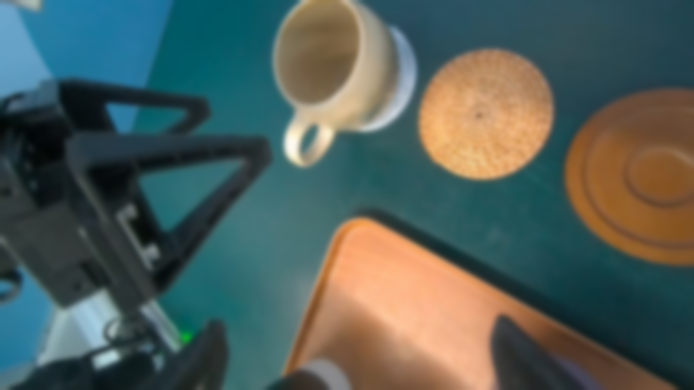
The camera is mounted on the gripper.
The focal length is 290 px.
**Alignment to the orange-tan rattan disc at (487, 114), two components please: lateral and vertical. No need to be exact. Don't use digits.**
right: twelve centimetres; up: one centimetre

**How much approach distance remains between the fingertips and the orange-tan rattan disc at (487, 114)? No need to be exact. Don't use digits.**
eighteen centimetres

